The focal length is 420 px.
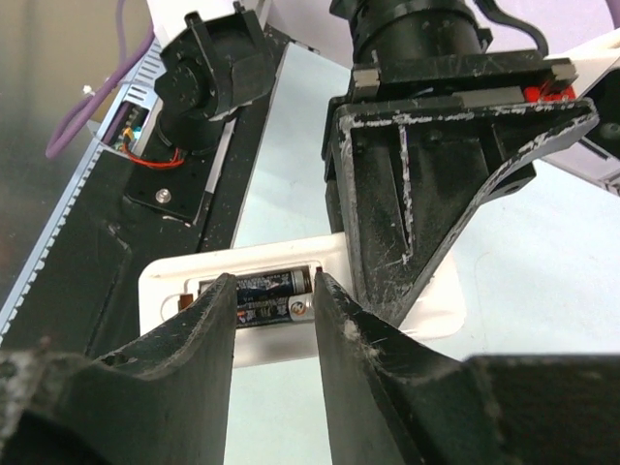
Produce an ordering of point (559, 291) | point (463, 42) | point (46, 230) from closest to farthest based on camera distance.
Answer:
point (463, 42) → point (46, 230) → point (559, 291)

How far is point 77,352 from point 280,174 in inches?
10.82

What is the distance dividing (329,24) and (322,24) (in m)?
0.01

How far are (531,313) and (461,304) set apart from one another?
0.44 meters

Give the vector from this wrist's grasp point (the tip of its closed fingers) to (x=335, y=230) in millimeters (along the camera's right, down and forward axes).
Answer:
(24, -19, 48)

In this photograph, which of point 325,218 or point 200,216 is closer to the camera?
point 200,216

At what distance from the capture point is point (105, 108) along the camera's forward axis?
0.42 meters

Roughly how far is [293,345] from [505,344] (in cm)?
41.9

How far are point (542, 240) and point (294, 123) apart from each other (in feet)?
1.29

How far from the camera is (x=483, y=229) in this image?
580 mm

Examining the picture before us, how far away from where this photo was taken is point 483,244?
565 millimetres

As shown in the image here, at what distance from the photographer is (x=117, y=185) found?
15.12 inches

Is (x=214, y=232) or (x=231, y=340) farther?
(x=214, y=232)

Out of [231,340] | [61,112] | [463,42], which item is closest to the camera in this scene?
[231,340]

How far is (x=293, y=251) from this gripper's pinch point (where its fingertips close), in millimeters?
26

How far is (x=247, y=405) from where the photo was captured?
13.70 inches

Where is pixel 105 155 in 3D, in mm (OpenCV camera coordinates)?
(-200, -75, 391)

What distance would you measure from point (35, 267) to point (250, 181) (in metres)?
0.23

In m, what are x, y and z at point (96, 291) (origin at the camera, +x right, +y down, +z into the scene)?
(-0.179, 0.049, 0.335)

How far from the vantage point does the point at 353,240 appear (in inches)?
6.19

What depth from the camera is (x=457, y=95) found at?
17.0 cm

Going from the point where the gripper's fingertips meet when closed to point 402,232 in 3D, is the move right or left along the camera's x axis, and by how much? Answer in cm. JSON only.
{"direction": "right", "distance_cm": 4.7}

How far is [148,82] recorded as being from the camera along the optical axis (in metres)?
0.46

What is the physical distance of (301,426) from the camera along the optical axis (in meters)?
0.36

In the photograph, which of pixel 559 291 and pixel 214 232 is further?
pixel 559 291

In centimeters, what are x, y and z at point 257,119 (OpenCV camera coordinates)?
(-6.5, -13.7, 50.4)

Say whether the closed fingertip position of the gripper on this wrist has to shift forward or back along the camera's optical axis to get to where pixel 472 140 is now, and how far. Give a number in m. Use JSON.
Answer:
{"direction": "forward", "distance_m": 0.023}
